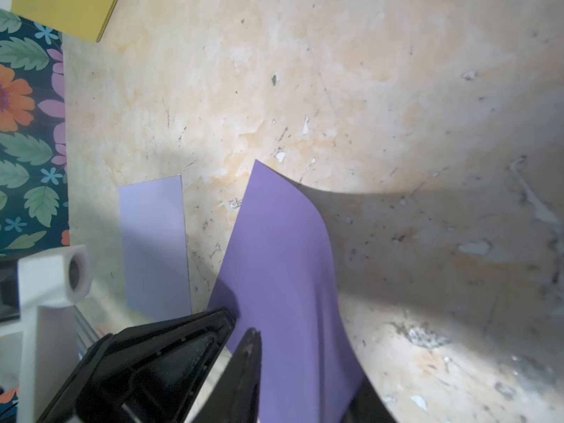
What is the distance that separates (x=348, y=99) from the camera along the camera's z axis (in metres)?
0.13

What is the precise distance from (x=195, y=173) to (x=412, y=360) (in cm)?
19.6

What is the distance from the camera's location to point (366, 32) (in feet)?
0.39

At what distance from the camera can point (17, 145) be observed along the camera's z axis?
17.83 inches

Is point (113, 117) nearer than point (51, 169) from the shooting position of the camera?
Yes

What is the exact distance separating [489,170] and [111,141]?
1.269 ft

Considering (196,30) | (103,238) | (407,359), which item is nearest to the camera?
(407,359)

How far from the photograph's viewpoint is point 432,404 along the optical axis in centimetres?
11.3

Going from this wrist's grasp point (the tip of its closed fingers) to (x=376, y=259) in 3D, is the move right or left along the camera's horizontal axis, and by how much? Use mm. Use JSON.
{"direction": "right", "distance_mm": 48}

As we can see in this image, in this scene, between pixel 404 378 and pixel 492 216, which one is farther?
pixel 404 378

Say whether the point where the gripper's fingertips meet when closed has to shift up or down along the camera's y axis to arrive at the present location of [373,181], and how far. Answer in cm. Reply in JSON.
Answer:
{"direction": "up", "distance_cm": 6.3}

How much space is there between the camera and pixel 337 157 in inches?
5.19

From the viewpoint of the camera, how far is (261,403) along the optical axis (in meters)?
0.17

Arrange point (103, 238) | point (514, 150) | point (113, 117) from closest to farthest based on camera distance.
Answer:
point (514, 150) → point (113, 117) → point (103, 238)

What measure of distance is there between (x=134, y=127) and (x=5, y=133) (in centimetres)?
37.6

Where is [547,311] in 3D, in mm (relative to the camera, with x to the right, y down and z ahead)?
(100, 35, 88)

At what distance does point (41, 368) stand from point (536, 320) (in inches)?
8.75

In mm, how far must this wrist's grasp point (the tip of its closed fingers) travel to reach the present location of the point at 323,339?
52

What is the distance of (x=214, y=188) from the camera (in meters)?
0.20

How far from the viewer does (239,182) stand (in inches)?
7.03

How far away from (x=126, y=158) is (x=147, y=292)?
0.15 meters

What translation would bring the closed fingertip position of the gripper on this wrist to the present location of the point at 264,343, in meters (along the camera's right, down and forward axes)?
(-0.014, 0.039, 0.074)

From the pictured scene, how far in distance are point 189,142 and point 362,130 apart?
0.510 feet

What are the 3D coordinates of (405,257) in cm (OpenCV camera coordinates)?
(6.1, 2.1, 11.5)

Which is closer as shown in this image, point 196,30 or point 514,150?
point 514,150

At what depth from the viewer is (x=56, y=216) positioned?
51.4 centimetres

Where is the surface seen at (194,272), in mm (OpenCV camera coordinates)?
(-81, 52, 222)
